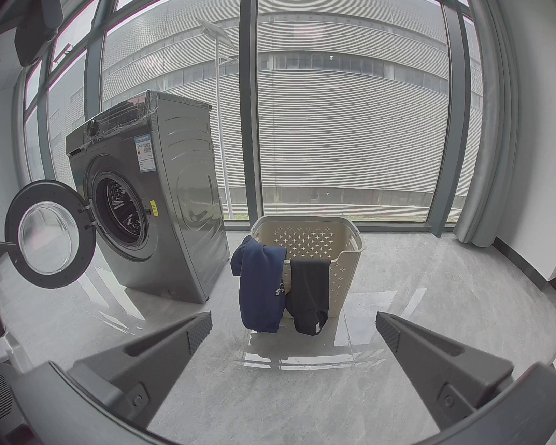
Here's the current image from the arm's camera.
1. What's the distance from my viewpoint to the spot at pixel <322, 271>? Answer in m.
Looks like 0.513 m.
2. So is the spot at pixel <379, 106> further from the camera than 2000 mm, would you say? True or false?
false
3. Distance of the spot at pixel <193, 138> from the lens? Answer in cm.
About 62.5 cm from the camera.
